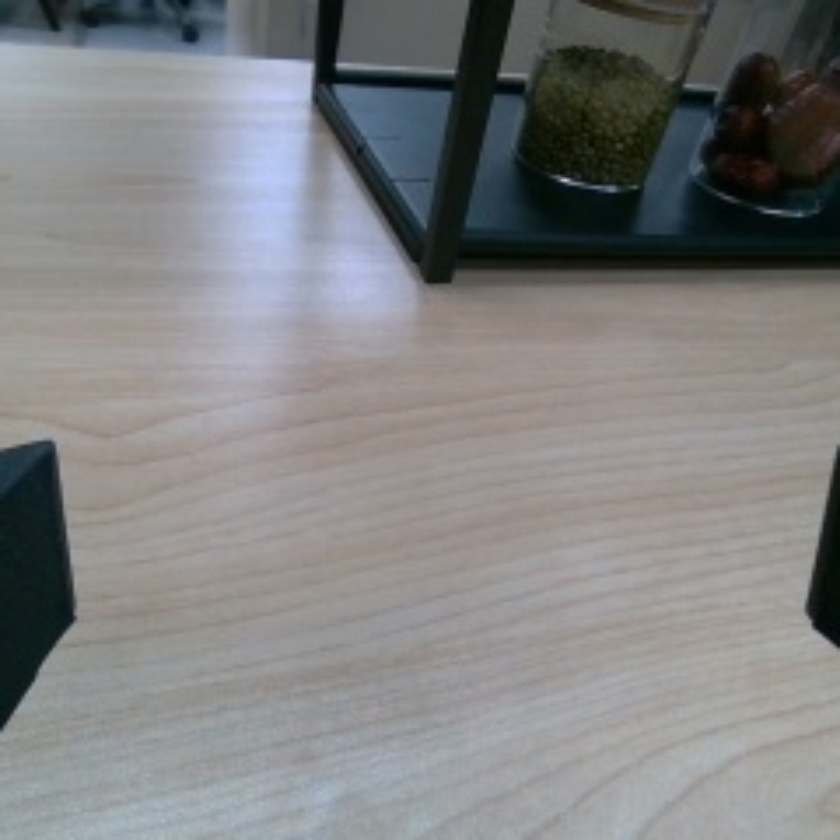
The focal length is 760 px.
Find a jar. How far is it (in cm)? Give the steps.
Position in the image: (610, 61)
Endpoints: (537, 62), (675, 103)
Size in pixels = sqrt((675 - 537)^2 + (103 - 62)^2) = 144 px
Physical size ≈ 6.1 cm
Depth = focal length * physical size / size in pixels = 760 * 6.1 / 144 = 32.2 cm
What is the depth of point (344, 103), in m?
0.380
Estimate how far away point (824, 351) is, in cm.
26.8
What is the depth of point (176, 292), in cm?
24.5
